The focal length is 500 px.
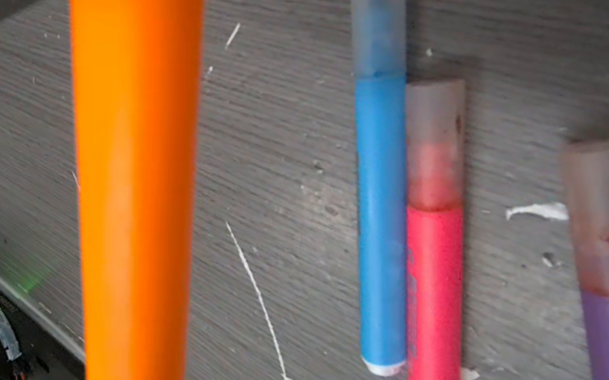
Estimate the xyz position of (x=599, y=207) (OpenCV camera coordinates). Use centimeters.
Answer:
(6.8, 0.4, 15.5)

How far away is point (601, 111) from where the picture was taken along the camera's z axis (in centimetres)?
16.2

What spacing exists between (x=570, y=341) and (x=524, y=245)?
29 millimetres

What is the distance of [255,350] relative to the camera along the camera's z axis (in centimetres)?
23.5

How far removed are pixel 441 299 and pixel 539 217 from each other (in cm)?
3.5

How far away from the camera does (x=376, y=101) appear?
0.168 m

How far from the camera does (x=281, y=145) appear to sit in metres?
0.202

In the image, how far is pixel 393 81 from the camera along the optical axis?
0.549 ft

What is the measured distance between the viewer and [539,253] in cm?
17.7

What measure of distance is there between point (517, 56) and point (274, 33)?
7.4 cm

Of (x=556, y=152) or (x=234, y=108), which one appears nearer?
(x=556, y=152)

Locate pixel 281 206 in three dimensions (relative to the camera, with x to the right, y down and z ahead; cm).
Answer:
(-1.1, 0.6, 20.9)

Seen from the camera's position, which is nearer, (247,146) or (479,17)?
(479,17)

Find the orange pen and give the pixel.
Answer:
(136, 196)

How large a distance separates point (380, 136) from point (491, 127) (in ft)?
0.099

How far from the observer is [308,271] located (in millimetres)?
212

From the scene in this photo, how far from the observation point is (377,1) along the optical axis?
0.162 m

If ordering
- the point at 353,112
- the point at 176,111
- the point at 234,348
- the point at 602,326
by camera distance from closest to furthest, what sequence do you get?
the point at 176,111
the point at 602,326
the point at 353,112
the point at 234,348
